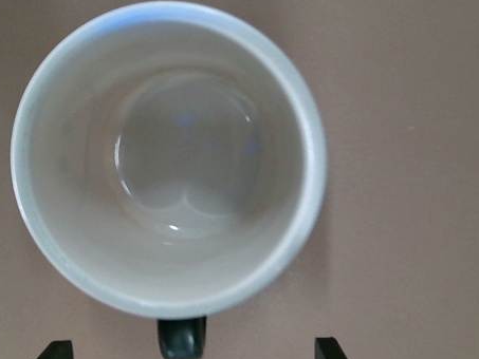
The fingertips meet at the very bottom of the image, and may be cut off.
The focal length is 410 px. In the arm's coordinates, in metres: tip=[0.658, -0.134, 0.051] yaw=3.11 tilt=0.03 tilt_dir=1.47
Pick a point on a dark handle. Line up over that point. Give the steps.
Dark handle: at (181, 336)
Where the gripper would land: (195, 344)
Gap right in the picture ≈ -0.005 m
Gap up in the picture ≈ 0.009 m
Picture right, in the arm's axes = (cos(yaw), sin(yaw)) = (cos(3.11), sin(3.11)) = (-1.000, 0.032)
Picture up, in the arm's axes = (-sin(yaw), cos(yaw)) = (-0.032, -1.000)
Move = gap right × picture right + gap up × picture up = -0.005 × (-1.000, 0.032) + 0.009 × (-0.032, -1.000) = (0.005, -0.009) m
Target = tip + move = (0.658, -0.134) + (0.005, -0.009) = (0.663, -0.143) m
Length of the move = √(0.005² + (-0.009)²) = 0.010 m
Lined up already (within 0.02 m)? 0.010 < 0.02, so yes
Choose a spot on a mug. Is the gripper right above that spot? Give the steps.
Mug: at (169, 144)
Where the gripper would land: (195, 344)
Gap right in the picture ≈ -0.015 m
Gap up in the picture ≈ 0.080 m
Picture right, in the arm's axes = (cos(yaw), sin(yaw)) = (cos(3.11), sin(3.11)) = (-1.000, 0.032)
Picture up, in the arm's axes = (-sin(yaw), cos(yaw)) = (-0.032, -1.000)
Move = gap right × picture right + gap up × picture up = -0.015 × (-1.000, 0.032) + 0.080 × (-0.032, -1.000) = (0.012, -0.080) m
Target = tip + move = (0.658, -0.134) + (0.012, -0.080) = (0.670, -0.214) m
Length of the move = √(0.012² + (-0.080)²) = 0.081 m
Lined up (within 0.02 m)? 0.081 ≥ 0.02, so no
